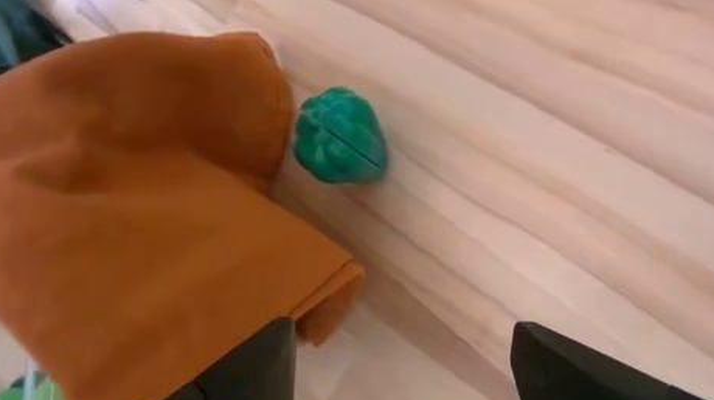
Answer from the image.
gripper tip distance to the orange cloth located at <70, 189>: 14.1 cm
